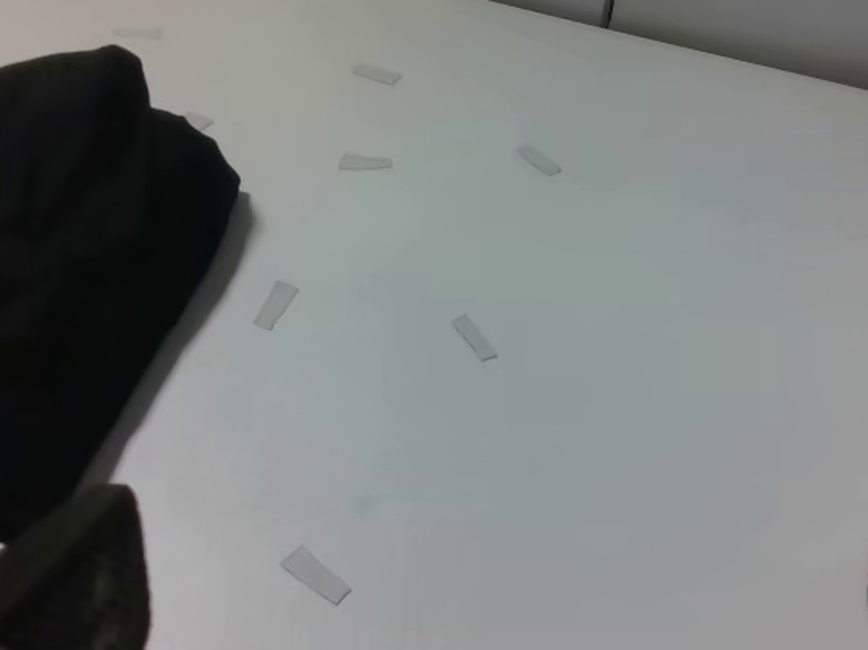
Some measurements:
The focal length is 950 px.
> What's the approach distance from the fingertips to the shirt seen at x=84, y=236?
11.6 inches
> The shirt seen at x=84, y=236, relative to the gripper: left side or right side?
left
